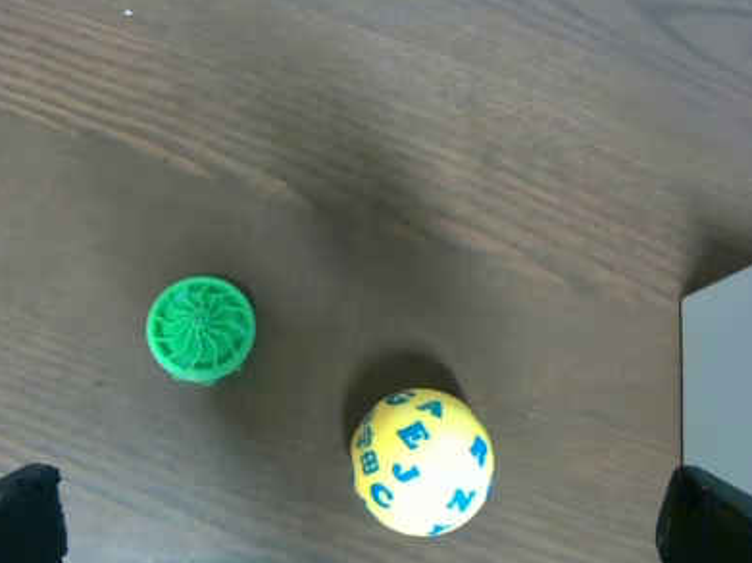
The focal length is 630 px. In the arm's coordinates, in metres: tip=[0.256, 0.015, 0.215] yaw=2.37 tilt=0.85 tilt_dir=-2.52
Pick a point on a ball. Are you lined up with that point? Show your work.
Ball: pixel (422, 448)
Where the gripper would land if lowered vertically: (258, 518)
Error right in the picture: about 0.063 m
Error up in the picture: about 0.028 m
Picture right, in the arm's axes = (cos(yaw), sin(yaw)) = (cos(2.37), sin(2.37)) = (-0.717, 0.697)
Picture up, in the arm's axes = (-sin(yaw), cos(yaw)) = (-0.697, -0.717)
Move = error right * picture right + error up * picture up = 0.063 * (-0.717, 0.697) + 0.028 * (-0.697, -0.717) = (-0.065, 0.024) m
New position = tip + move = (0.256, 0.015) + (-0.065, 0.024) = (0.191, 0.039) m
Distance to move = sqrt((-0.065)^2 + 0.024^2) = 0.069 m
Lined up (within 0.02 m)? 0.069 >= 0.02, so no
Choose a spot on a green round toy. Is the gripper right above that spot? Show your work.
Green round toy: pixel (200, 318)
Where the gripper would land if lowered vertically: (258, 518)
Error right in the picture: about -0.034 m
Error up in the picture: about 0.091 m
Picture right, in the arm's axes = (cos(yaw), sin(yaw)) = (cos(2.37), sin(2.37)) = (-0.717, 0.697)
Picture up, in the arm's axes = (-sin(yaw), cos(yaw)) = (-0.697, -0.717)
Move = error right * picture right + error up * picture up = -0.034 * (-0.717, 0.697) + 0.091 * (-0.697, -0.717) = (-0.039, -0.089) m
New position = tip + move = (0.256, 0.015) + (-0.039, -0.089) = (0.217, -0.074) m
Distance to move = sqrt((-0.039)^2 + (-0.089)^2) = 0.097 m
Lined up (within 0.02 m)? 0.097 >= 0.02, so no
